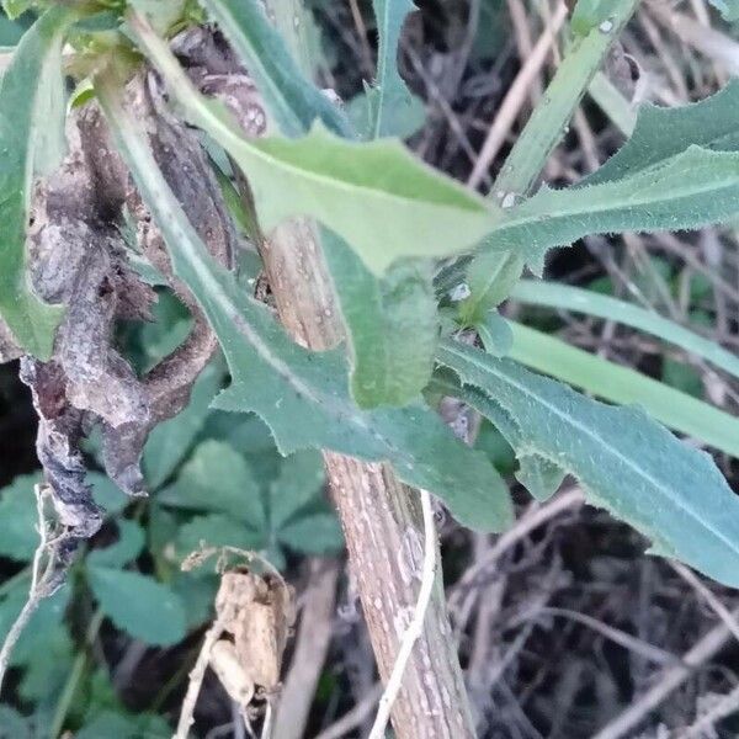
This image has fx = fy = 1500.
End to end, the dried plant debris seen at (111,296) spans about 8.8 cm.
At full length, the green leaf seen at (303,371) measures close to 10.9 cm.
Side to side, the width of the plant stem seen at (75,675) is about 0.4 cm.
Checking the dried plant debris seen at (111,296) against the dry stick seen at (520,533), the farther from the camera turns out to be the dry stick.
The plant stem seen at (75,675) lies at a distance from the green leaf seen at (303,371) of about 18.9 cm.
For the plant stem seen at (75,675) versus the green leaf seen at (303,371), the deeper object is the plant stem.
